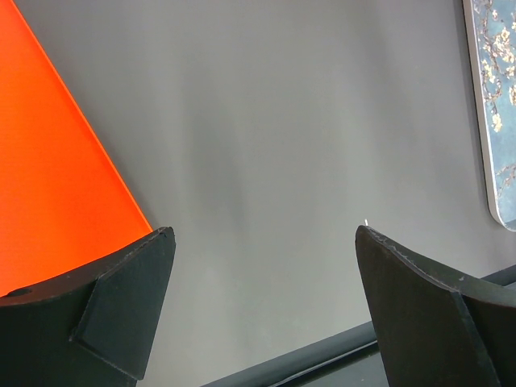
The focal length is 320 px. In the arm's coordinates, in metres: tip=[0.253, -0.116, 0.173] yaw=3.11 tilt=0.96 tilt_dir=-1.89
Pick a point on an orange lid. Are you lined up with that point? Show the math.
Orange lid: at (68, 210)
Spot straight below the gripper: (201, 219)
Error right in the image ≈ -0.108 m
Error up in the image ≈ 0.011 m
Image right, in the arm's axes = (cos(yaw), sin(yaw)) = (cos(3.11), sin(3.11)) = (-1.000, 0.032)
Image up, in the arm's axes = (-sin(yaw), cos(yaw)) = (-0.032, -1.000)
Move = error right × image right + error up × image up = -0.108 × (-1.000, 0.032) + 0.011 × (-0.032, -1.000) = (0.108, -0.014) m
Target = tip + move = (0.253, -0.116) + (0.108, -0.014) = (0.361, -0.130) m
Length of the move = √(0.108² + (-0.014)²) = 0.109 m
Lined up (within 0.02 m)? 0.109 ≥ 0.02, so no
